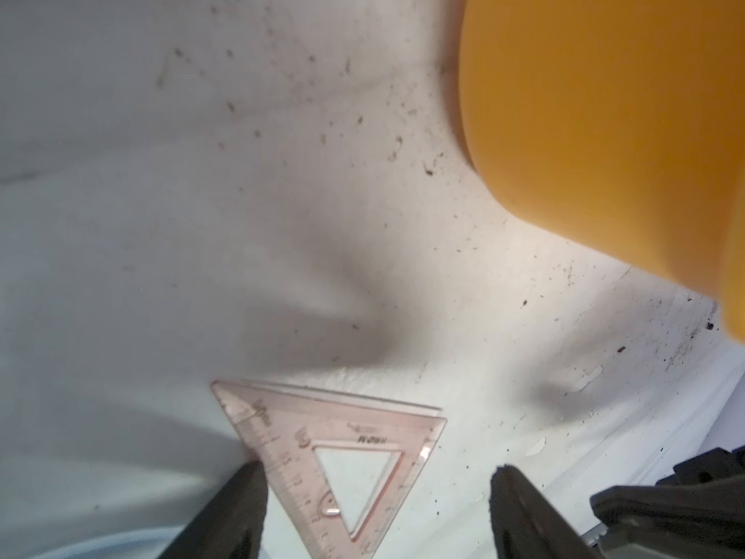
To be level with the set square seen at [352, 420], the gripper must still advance 1.7 centimetres.
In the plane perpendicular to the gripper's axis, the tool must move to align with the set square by 1.0 centimetres to the left and 0.4 centimetres up.
